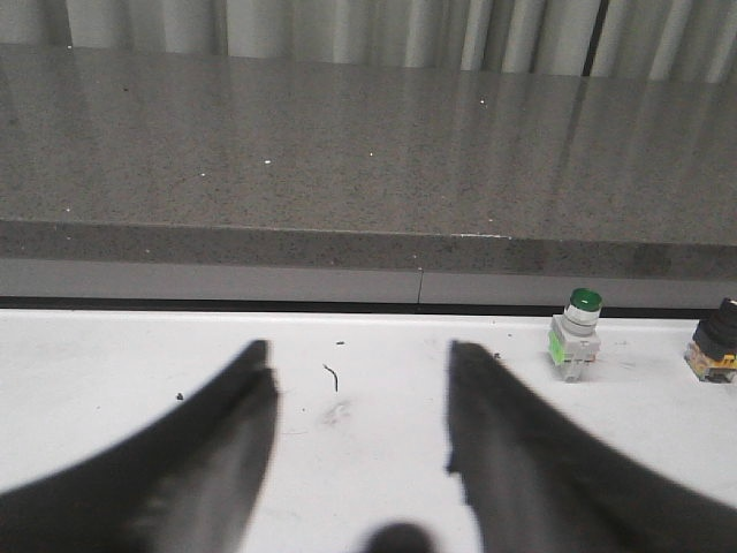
the spot at pixel column 90, row 331 camera range - 51.7 cm.
point-to-point distance the spot at pixel column 182, row 290–the spot at pixel column 282, row 339 - 11.1 cm.
depth to the spot at pixel column 426, row 328 - 55.2 cm.
measured distance the spot at pixel column 426, row 328 to the spot at pixel column 651, row 410 - 20.3 cm.
the spot at pixel column 521, row 266 observed depth - 54.0 cm.
viewer distance to the spot at pixel column 509, row 83 - 100.2 cm.
the spot at pixel column 182, row 290 camera depth - 54.5 cm.
distance between the spot at pixel column 90, row 331 and the spot at pixel column 509, row 83 - 78.8 cm.
